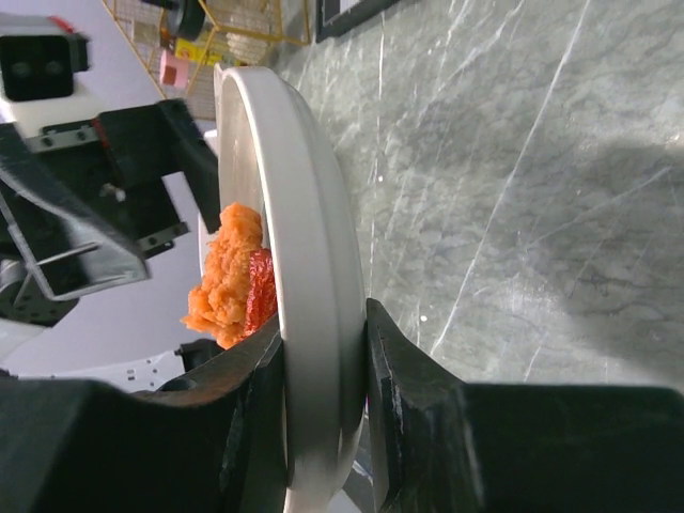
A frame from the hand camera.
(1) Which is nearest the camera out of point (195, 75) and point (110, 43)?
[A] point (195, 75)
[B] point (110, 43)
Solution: [A] point (195, 75)
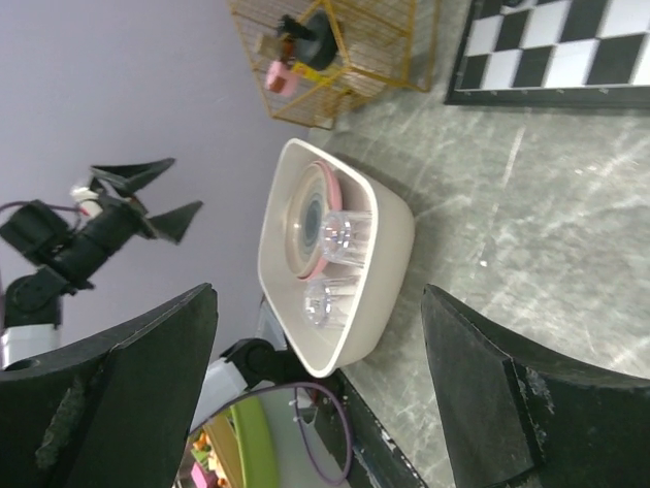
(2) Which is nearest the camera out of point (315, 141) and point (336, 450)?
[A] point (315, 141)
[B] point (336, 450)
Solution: [B] point (336, 450)
